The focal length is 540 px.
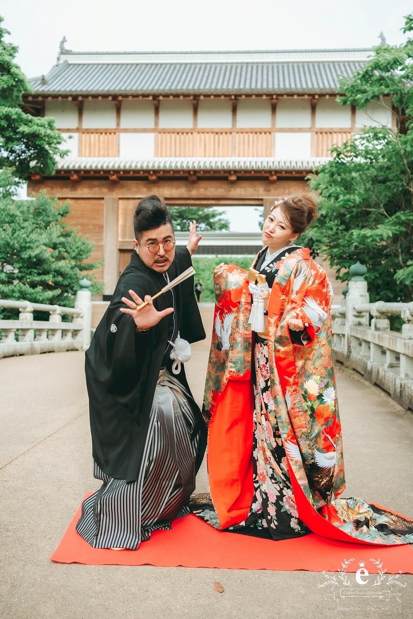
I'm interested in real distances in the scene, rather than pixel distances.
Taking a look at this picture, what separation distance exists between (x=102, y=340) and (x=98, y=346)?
6cm

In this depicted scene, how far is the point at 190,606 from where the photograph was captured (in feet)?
6.68

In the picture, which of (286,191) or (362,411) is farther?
(286,191)

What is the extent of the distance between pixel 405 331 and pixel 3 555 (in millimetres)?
4633

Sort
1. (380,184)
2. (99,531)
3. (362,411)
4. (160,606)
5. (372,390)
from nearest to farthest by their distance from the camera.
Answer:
(160,606), (99,531), (362,411), (372,390), (380,184)

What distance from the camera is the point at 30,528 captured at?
8.89 ft

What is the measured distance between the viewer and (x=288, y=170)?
15516 millimetres

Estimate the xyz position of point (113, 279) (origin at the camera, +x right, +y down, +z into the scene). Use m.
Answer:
(-2.91, -0.93, 16.81)

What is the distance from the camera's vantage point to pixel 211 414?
293cm

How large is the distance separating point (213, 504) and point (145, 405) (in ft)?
2.56

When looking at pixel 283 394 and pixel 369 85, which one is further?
pixel 369 85

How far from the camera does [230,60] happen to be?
19.5m

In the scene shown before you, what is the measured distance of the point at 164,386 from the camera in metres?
2.73

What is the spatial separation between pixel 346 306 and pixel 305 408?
22.4 ft

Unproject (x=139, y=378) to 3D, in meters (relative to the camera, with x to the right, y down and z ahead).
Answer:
(-0.31, 0.32, 2.50)

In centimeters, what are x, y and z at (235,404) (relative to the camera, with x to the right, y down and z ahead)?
(16, 51, 287)

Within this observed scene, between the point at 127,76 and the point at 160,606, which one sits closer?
the point at 160,606

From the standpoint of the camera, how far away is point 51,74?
18.8 metres

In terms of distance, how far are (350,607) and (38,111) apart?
59.1 ft

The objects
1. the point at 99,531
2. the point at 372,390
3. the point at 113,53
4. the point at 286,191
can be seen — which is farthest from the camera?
the point at 113,53

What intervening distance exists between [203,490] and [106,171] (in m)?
14.2

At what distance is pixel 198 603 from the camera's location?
205 cm

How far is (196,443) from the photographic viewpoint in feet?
9.53
